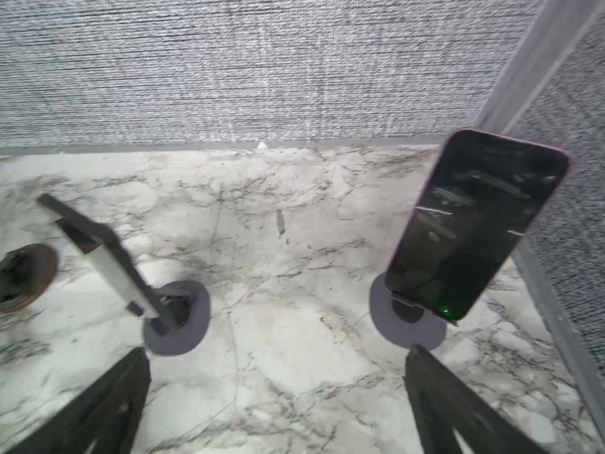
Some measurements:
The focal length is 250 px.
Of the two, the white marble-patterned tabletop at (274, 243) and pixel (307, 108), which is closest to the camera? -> the white marble-patterned tabletop at (274, 243)
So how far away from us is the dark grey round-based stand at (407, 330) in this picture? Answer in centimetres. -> 29.9 cm
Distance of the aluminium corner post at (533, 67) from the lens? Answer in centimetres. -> 37.9 cm
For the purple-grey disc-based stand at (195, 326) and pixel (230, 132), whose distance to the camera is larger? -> pixel (230, 132)
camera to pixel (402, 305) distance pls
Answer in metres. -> 0.309 m
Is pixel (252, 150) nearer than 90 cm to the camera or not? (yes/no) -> yes
